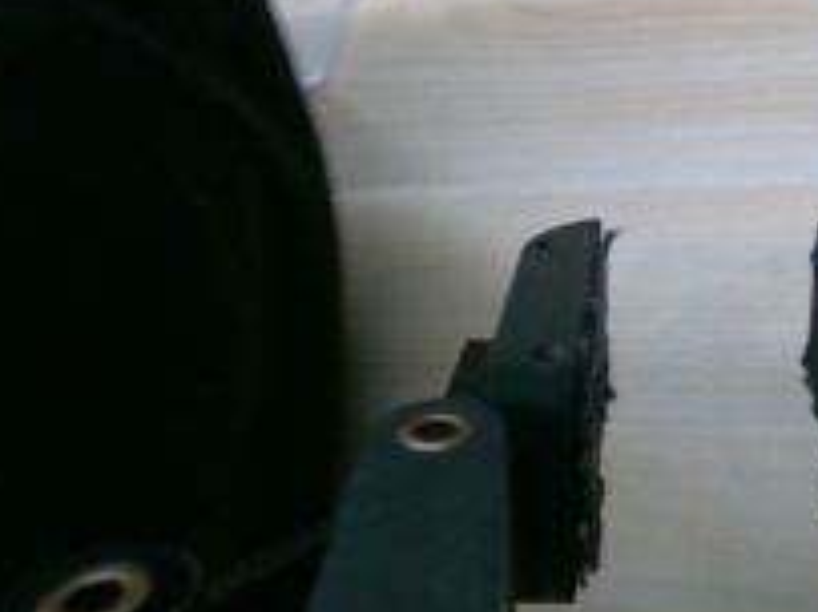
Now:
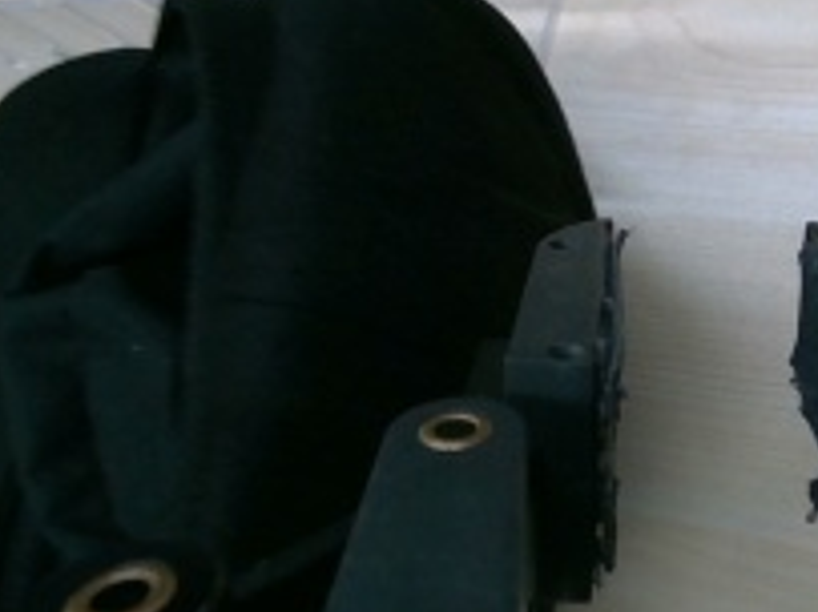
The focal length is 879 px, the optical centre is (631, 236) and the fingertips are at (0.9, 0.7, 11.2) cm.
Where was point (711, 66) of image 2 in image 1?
[530, 28]
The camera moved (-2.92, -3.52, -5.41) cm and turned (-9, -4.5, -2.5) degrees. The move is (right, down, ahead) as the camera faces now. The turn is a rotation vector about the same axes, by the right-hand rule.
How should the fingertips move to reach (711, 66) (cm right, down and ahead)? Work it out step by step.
In image 1: (530, 28)
Lens distortion: small
Without the rotation = (530, 28) rotated by (9, 4.5, 2.5) degrees = (609, -126)
Disparity in y = -126 - 66 = -192 px
Pixels from centre = -126 - 236 = -362 px
Depth = (focal length * move down - pixels from centre * move ahead) / disparity = (879 * (-3.52) - (-362) * (-5.41)) / (-192) = (-3094.08 - 1958.42) / (-192) = -5052.5 / (-192) = 26.3 cm
Right of the camera = (x - centre x) * depth / focal length = (711 - 631) * 26.3 / 879 = 2.4 cm
Down from the camera = (y - centre y) * depth / focal length = (66 - 236) * 26.3 / 879 = -5.1 cm
Offset = (right, down, depth) - fingertips = (2.4, -5.1, 26.3) - (0.9, 0.7, 11.2) = (1.5, -5.8, 15.1) cm
Is that point where the fingertips would close? no
